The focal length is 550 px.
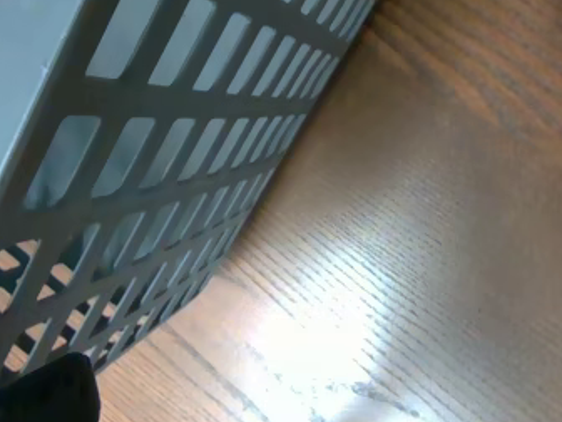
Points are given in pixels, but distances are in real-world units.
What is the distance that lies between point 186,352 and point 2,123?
32.9 cm

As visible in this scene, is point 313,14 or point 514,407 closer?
point 313,14

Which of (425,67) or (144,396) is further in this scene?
(144,396)

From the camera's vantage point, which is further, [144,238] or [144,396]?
[144,396]

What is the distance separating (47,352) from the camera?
7.59 inches

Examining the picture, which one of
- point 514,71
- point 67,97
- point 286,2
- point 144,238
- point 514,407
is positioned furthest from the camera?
point 514,407

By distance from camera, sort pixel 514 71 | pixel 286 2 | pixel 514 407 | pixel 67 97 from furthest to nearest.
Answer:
pixel 514 407
pixel 514 71
pixel 286 2
pixel 67 97

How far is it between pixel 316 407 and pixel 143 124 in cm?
28.2

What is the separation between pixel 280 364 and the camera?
384 mm

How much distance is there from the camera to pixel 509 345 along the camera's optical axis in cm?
32.3

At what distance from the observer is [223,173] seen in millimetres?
248

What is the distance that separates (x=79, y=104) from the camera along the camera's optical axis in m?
0.12

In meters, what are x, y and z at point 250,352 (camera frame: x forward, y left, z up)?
(0.392, 0.020, -0.099)

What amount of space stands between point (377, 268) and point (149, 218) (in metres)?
0.19

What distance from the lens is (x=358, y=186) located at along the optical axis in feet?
1.14

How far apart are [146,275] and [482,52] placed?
225 millimetres

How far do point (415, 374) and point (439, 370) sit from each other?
16mm

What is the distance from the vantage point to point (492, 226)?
0.32 metres

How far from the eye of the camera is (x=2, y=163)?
10.9cm

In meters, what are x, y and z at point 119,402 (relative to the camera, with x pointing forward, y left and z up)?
(0.440, 0.122, -0.147)

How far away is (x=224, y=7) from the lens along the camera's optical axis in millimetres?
146

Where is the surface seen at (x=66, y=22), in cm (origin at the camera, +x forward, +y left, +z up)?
(9.9, 3.7, 3.3)
